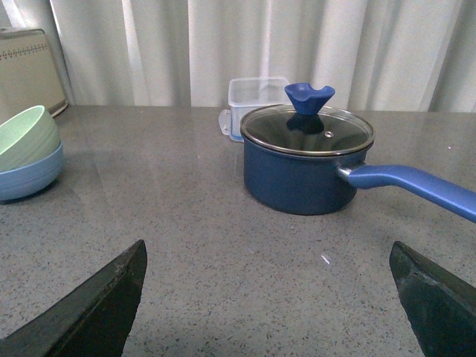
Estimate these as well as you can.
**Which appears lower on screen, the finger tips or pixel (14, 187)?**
The finger tips

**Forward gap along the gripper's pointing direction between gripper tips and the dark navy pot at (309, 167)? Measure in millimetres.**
Approximately 208 millimetres

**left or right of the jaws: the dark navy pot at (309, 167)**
Right

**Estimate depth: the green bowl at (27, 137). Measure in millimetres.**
Approximately 347 millimetres

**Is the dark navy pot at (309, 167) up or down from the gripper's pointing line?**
Down

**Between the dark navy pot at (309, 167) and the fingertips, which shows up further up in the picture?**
The dark navy pot at (309, 167)

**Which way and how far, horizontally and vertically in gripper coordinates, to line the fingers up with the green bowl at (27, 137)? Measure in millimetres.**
Left 258 millimetres; down 59 millimetres

